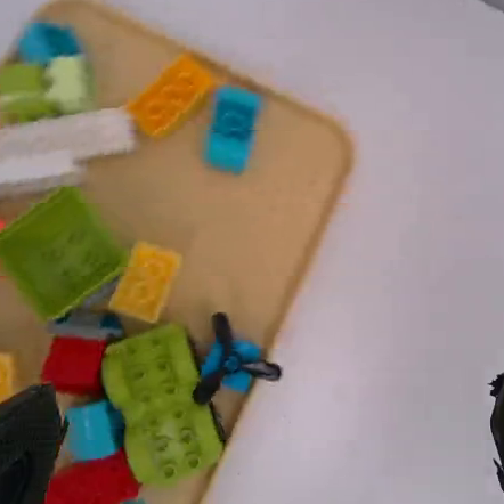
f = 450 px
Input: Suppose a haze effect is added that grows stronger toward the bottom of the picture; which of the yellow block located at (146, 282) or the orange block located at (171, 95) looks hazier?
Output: The yellow block.
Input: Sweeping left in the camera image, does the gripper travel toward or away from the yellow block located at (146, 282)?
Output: Toward.
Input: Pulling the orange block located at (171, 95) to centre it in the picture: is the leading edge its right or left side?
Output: Right.
